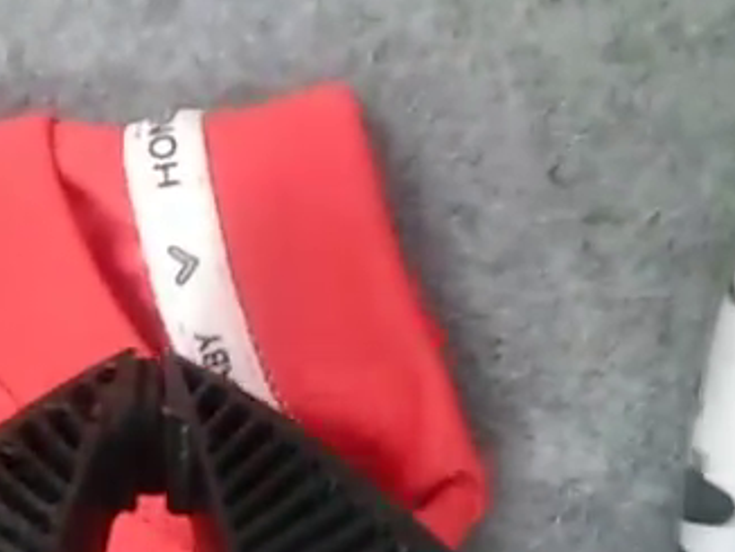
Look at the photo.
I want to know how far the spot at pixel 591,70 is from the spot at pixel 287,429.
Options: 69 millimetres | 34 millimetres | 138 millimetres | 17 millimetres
69 millimetres
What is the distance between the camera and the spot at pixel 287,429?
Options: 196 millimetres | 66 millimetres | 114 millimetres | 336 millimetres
114 millimetres
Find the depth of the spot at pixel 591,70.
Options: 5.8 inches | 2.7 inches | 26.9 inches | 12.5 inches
5.8 inches
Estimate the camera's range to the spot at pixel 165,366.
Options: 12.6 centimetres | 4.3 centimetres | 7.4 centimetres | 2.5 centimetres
12.6 centimetres
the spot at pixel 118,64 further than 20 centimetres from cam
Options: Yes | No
No
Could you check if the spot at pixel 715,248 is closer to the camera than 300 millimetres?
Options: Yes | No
Yes
